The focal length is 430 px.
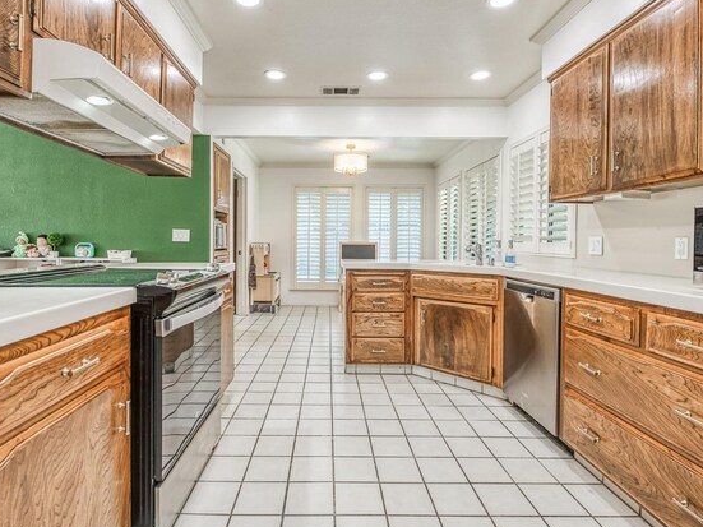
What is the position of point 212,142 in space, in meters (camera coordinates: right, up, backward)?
(-1.42, 1.23, -4.28)

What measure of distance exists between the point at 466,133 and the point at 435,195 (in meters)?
3.28

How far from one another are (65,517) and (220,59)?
10.7 ft

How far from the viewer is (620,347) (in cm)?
182

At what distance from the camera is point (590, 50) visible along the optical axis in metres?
2.47

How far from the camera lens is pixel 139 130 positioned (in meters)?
1.97

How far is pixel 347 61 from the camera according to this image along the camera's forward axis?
11.1 ft

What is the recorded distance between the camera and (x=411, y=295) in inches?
142

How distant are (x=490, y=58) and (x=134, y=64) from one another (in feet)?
8.46

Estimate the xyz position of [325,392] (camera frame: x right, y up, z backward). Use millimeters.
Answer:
(-191, -950, -3127)

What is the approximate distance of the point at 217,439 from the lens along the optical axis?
2.25 metres

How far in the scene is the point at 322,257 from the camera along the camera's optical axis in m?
7.53

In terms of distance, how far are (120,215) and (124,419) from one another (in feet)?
10.4

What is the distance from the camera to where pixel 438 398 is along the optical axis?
3051 millimetres

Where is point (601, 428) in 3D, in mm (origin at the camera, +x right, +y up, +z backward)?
(1101, -726, -1919)

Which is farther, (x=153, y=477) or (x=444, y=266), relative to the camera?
(x=444, y=266)

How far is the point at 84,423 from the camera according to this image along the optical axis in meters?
1.14

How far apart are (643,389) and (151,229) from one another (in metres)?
3.99

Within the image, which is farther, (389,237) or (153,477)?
(389,237)

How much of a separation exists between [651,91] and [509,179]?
2219 millimetres

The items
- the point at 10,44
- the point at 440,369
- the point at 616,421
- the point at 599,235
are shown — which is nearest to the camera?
the point at 10,44

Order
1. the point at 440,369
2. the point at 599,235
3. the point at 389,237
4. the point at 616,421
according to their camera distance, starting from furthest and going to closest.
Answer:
the point at 389,237 > the point at 440,369 > the point at 599,235 > the point at 616,421
